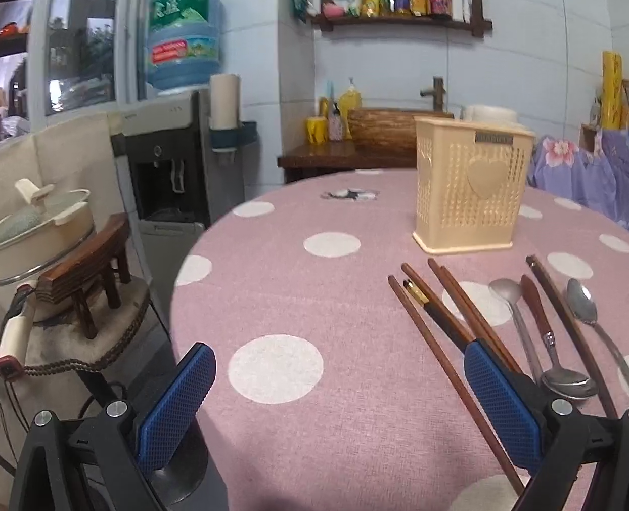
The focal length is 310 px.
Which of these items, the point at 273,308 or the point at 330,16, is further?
the point at 330,16

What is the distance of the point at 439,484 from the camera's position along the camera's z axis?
0.123m

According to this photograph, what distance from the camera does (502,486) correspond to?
0.364 ft

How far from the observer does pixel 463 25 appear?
0.888 metres

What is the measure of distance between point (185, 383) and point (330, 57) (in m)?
1.428

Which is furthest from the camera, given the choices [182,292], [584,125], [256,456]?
[584,125]

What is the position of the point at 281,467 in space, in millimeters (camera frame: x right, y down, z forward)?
(-21, 118, 144)

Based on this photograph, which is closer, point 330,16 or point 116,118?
point 116,118

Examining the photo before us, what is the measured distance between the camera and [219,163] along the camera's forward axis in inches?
36.64

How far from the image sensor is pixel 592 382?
14.0 cm

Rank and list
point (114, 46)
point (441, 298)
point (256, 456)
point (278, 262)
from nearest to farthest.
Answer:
point (256, 456) < point (441, 298) < point (278, 262) < point (114, 46)

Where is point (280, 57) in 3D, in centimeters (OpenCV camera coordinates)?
(-12.8, -67.4, 90.2)

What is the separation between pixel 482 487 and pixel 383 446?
0.064m

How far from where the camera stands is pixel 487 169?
0.296m

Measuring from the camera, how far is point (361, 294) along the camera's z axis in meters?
0.289

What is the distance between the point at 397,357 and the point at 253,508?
146 mm

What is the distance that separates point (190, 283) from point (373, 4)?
1.269 meters

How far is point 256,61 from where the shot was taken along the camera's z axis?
902 mm

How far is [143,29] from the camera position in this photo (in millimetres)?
790

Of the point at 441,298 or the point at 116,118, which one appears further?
the point at 116,118

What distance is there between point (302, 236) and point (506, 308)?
0.269 metres

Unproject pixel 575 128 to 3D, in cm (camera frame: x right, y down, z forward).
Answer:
(119.5, -59.9, 96.2)

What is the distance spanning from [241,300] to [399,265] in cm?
17.2
